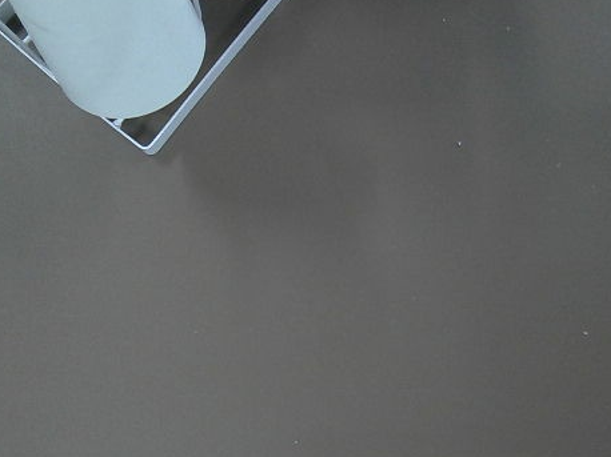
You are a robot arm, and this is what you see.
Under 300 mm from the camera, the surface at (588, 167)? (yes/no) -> no
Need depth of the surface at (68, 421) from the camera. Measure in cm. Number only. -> 36.6
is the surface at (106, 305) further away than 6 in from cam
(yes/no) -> yes
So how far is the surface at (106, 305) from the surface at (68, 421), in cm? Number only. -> 7.4
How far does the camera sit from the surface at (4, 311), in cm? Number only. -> 37.6
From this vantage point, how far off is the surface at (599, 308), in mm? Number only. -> 372
